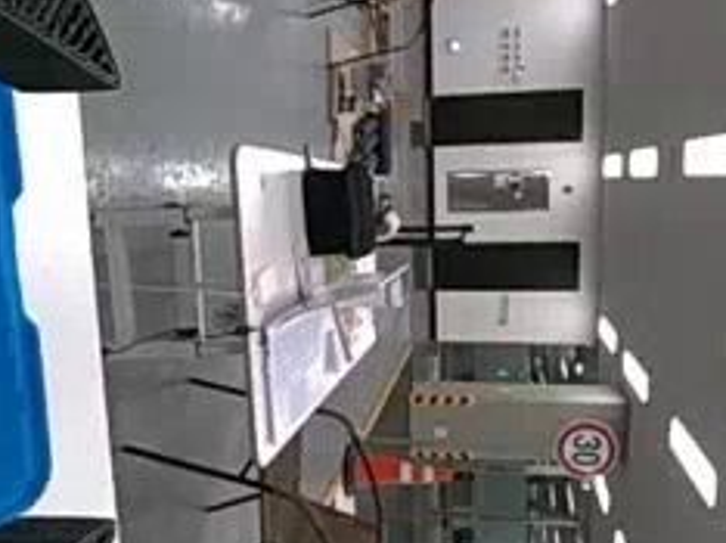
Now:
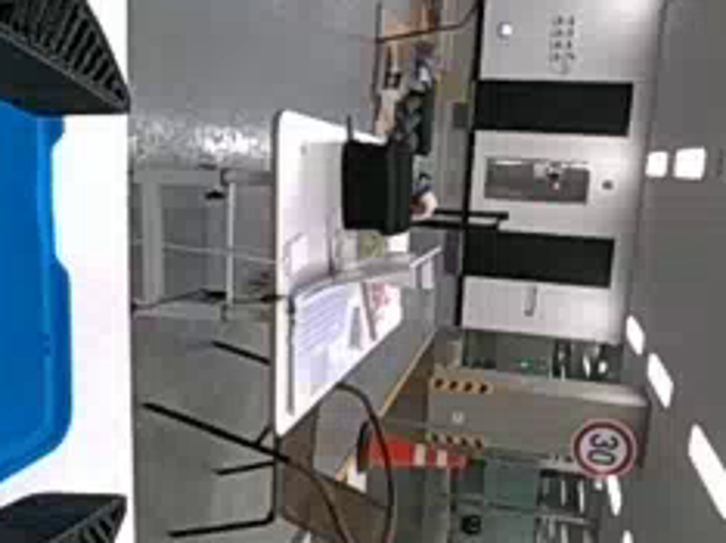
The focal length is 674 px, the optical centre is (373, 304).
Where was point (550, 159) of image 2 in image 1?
[509, 169]
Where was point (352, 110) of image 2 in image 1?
[308, 138]
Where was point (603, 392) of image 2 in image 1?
[582, 394]
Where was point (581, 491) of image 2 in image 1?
[570, 494]
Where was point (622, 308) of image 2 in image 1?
[592, 310]
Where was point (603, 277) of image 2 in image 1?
[571, 280]
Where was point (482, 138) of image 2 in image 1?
[441, 153]
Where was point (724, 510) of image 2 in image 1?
[709, 499]
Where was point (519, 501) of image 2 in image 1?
[509, 509]
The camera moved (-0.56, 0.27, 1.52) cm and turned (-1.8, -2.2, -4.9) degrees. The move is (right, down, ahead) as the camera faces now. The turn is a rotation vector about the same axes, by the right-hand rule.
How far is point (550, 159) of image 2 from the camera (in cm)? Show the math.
Same point in image 1: (509, 169)
Lens distortion: small
With the camera's turn undone = (509, 169) rotated by (1.8, 2.2, 4.9) degrees = (549, 159)
Parallax in x = 549 - 550 = -1 px, too small to triangulate
Depth by eye ~ 916.4 cm
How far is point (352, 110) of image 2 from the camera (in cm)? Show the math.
Same point in image 1: (308, 138)
Lens distortion: small
With the camera's turn undone = (308, 138) rotated by (1.8, 2.2, 4.9) degrees = (349, 112)
Parallax in x = 349 - 352 = -3 px, too small to triangulate
Depth by eye ~ 417.1 cm
